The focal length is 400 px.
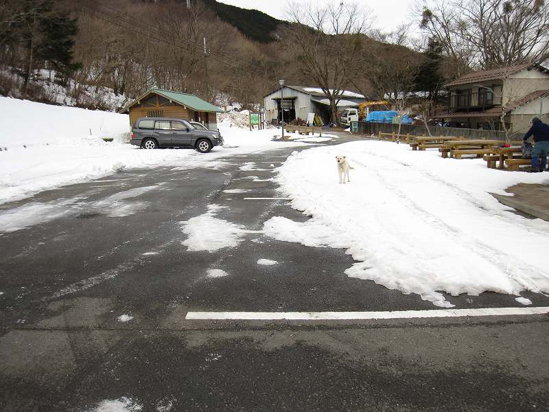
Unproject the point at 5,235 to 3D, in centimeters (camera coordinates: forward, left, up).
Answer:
(620, 416, -46)

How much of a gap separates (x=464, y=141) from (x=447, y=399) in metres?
15.1

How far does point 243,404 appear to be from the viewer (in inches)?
93.4

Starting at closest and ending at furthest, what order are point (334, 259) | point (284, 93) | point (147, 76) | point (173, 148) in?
point (334, 259) → point (173, 148) → point (147, 76) → point (284, 93)

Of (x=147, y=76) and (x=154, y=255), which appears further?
(x=147, y=76)

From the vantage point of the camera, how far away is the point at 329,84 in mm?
67188

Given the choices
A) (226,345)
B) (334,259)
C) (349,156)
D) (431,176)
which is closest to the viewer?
(226,345)

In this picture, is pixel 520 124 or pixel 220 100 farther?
pixel 220 100

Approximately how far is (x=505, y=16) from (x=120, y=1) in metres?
48.6

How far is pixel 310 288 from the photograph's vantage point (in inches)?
162

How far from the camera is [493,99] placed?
37.1m

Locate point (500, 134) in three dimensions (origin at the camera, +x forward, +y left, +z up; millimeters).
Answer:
(25422, -14368, 4513)

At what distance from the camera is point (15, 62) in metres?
33.1

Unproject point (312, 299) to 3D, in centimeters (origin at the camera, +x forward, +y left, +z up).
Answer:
(384, -37, -89)

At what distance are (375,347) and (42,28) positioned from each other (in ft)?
126

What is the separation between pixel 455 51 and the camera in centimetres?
4928

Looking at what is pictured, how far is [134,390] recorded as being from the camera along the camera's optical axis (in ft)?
8.23

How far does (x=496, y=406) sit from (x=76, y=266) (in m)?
4.45

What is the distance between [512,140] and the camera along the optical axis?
24672 mm

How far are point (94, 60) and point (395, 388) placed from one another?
46304mm

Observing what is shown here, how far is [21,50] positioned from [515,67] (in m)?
42.1

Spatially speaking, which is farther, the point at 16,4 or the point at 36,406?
the point at 16,4

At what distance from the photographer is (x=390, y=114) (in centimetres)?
4344
